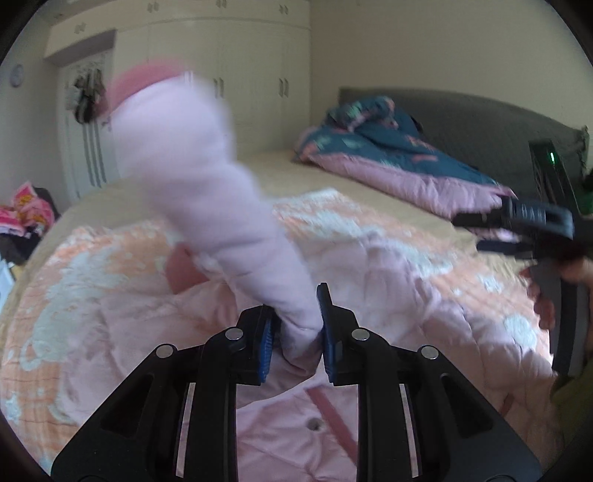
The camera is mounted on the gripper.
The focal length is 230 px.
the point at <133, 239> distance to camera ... 47.0cm
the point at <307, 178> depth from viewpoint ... 102.3cm
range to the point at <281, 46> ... 208.5cm
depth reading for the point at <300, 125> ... 272.9cm
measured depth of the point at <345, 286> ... 29.4cm
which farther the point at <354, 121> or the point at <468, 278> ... The point at <354, 121>
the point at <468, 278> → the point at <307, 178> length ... 80.6cm
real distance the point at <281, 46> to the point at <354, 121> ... 196.8cm
